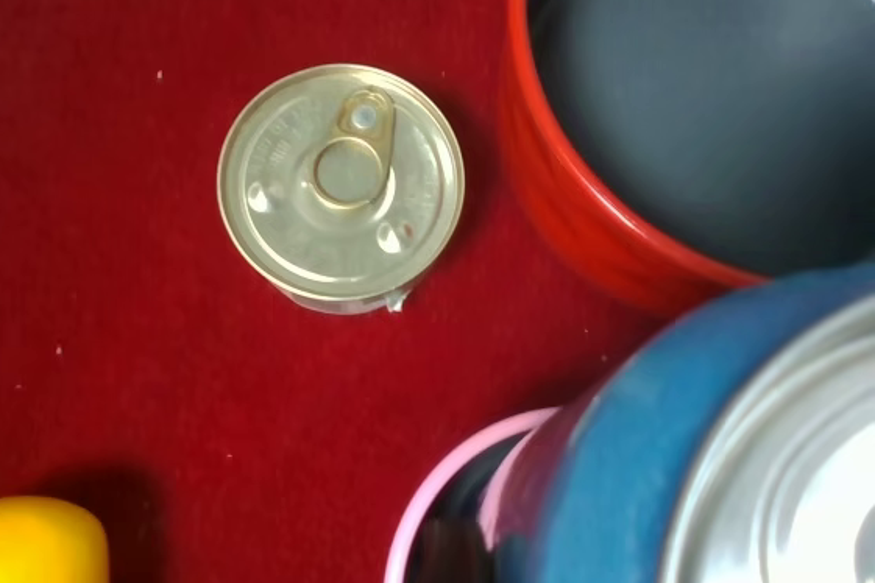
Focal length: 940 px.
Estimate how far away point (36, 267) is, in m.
0.284
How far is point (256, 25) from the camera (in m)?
0.302
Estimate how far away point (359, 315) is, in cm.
27.9
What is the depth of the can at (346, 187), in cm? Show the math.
True size ~ 6.7 cm
Edge pixels: (241, 112), (439, 254)
Apparent size = sqrt((439 - 241)**2 + (254 - 112)**2) = 244 px
Distance = focal length * true size / apparent size = 940 * 6.7 / 244 = 25.8 cm
